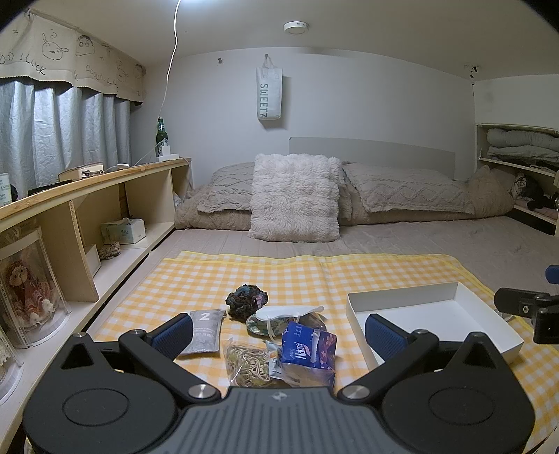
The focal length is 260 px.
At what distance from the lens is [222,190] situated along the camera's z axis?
1.12 meters

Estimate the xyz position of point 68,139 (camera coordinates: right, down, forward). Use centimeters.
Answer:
(-79.6, -43.9, 66.9)

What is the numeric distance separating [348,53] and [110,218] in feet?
5.06

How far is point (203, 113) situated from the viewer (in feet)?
4.18

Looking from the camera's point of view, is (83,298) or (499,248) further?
(499,248)

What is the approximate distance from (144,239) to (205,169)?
65.7cm

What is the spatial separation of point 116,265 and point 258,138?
1.02m

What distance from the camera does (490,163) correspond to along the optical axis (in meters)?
1.34

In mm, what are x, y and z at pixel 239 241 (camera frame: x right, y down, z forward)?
(-156, -55, 1021)

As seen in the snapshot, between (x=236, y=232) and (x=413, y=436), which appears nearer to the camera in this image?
(x=413, y=436)

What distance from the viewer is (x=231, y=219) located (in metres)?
1.12

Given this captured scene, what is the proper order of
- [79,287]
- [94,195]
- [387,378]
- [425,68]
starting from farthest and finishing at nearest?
[425,68]
[94,195]
[79,287]
[387,378]

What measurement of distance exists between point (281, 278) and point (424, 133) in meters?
1.41

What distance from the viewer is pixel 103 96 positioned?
0.84 metres

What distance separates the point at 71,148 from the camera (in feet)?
2.26

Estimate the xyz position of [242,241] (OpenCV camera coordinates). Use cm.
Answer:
(-14.4, -5.4, 102.3)

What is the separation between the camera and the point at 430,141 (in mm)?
1384

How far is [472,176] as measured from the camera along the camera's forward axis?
1.38m

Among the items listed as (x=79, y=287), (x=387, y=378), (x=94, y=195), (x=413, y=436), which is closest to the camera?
(x=413, y=436)

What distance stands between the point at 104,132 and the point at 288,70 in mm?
1023

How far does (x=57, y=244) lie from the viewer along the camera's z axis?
1.455ft

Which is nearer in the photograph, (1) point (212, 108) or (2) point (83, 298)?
(2) point (83, 298)

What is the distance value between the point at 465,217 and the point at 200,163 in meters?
1.54
